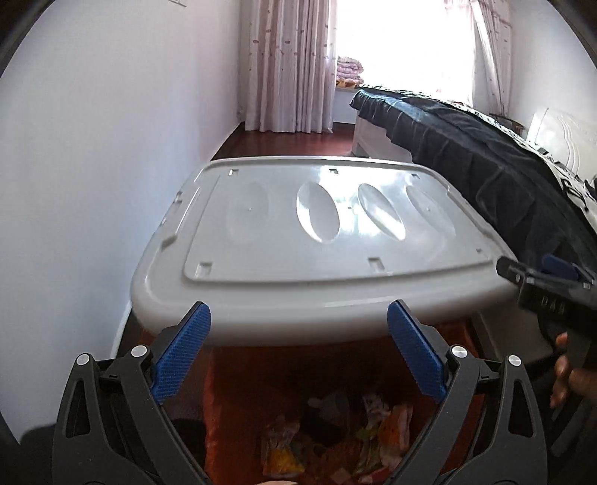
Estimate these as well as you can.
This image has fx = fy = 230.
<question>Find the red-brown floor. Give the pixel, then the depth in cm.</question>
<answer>[291, 144], 177 centimetres</answer>
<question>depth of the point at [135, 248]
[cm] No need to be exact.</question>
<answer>56</answer>
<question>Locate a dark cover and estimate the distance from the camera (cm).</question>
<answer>[485, 157], 41 centimetres</answer>
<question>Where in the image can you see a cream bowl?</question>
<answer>No cream bowl in this image</answer>
